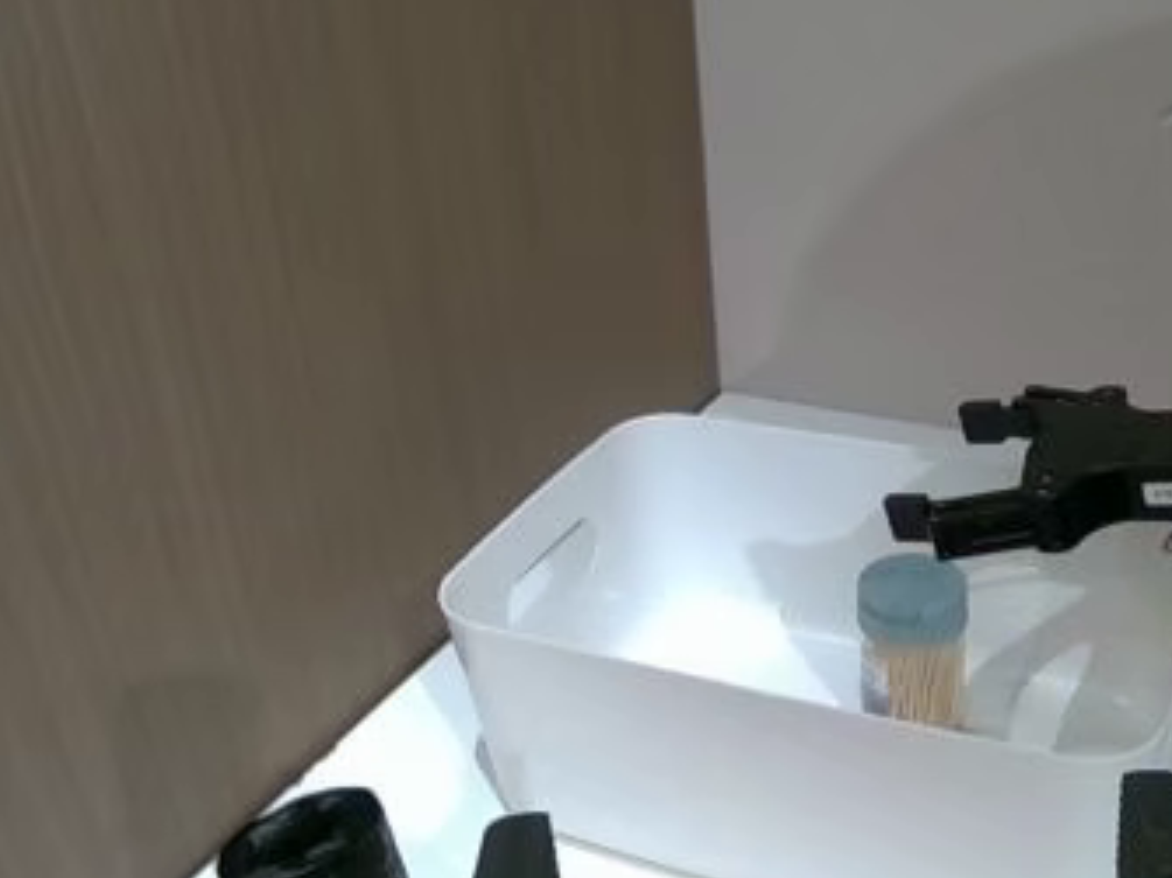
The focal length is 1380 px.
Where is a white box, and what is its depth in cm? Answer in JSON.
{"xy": [655, 617], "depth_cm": 72.4}
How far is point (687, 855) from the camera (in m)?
0.565
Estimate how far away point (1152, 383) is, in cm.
84.7
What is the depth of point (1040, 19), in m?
0.783
